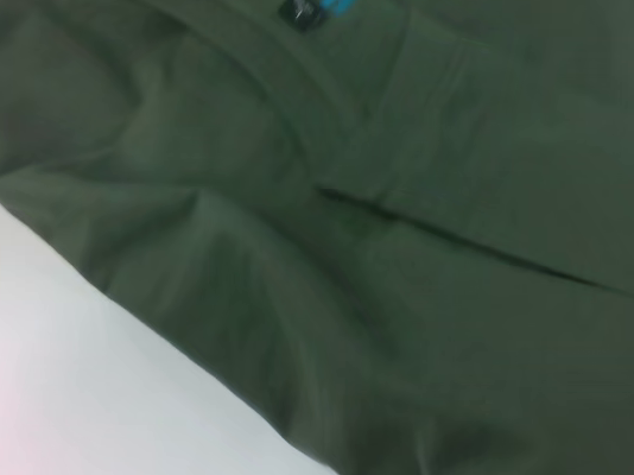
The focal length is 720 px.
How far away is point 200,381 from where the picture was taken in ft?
0.805

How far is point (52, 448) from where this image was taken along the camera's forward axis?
0.244m

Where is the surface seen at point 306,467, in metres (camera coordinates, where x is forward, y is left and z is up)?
(0.226, 0.003, -0.072)

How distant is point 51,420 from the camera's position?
0.249 metres

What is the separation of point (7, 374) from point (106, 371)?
1.44 inches

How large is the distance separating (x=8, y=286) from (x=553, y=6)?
24.0 cm

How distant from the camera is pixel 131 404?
0.246 m

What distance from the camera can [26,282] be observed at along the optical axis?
0.908ft

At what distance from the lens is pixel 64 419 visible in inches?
9.77

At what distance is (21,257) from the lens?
282 millimetres

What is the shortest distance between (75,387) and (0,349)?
0.114 ft

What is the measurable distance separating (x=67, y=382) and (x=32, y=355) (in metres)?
0.018

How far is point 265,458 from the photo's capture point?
0.230 metres

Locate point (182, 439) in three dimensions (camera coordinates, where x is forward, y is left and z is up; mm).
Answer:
(237, 44, -66)

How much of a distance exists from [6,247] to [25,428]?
0.242 ft

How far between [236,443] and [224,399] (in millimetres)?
16

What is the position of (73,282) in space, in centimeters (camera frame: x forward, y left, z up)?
(27.3, 9.0, -1.7)

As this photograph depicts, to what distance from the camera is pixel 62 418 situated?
0.816ft
